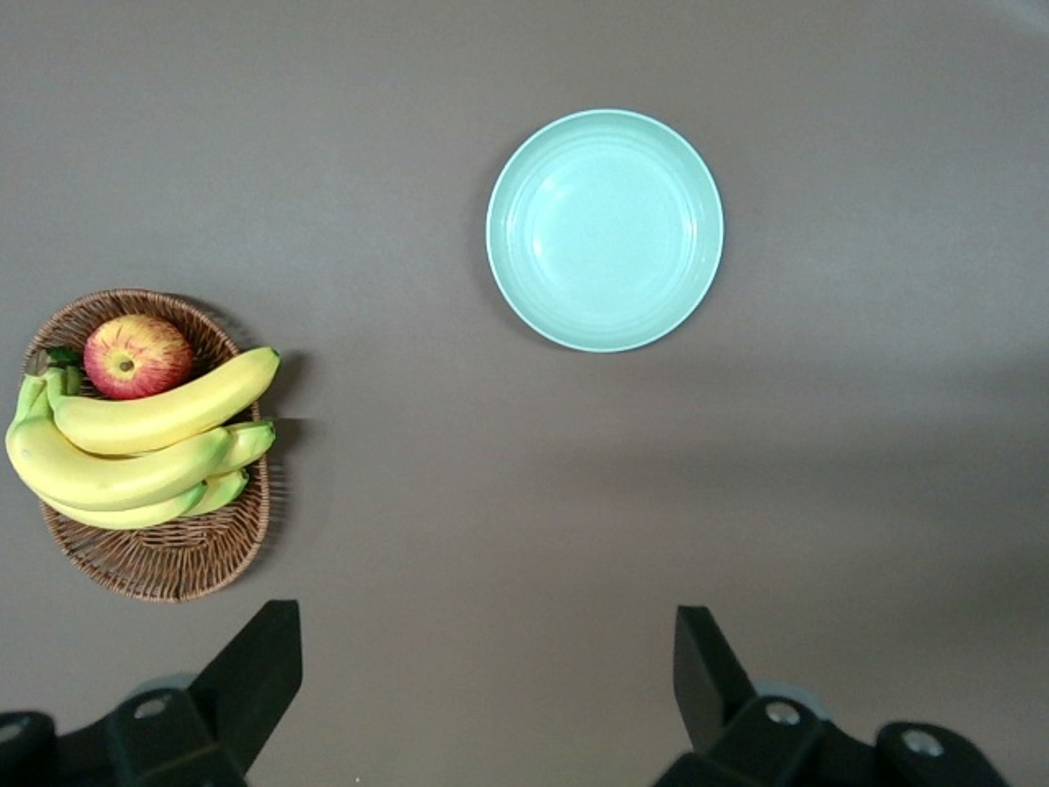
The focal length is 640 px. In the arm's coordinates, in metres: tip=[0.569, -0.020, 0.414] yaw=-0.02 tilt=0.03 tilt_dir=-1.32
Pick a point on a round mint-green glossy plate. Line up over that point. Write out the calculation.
Round mint-green glossy plate: at (607, 225)
Going straight down, the gripper lands at: (515, 415)
Gap right in the image ≈ 0.084 m
Gap up in the image ≈ 0.166 m
Image right, in the arm's axes = (cos(yaw), sin(yaw)) = (cos(-0.02), sin(-0.02)) = (1.000, -0.020)
Image up, in the arm's axes = (-sin(yaw), cos(yaw)) = (0.020, 1.000)
Move = gap right × image right + gap up × image up = 0.084 × (1.000, -0.020) + 0.166 × (0.020, 1.000) = (0.087, 0.164) m
Goal = tip + move = (0.569, -0.020) + (0.087, 0.164) = (0.656, 0.144) m
Distance to move = √(0.087² + 0.164²) = 0.186 m
Lined up to begin with (within 0.02 m)? 0.186 ≥ 0.02, so no
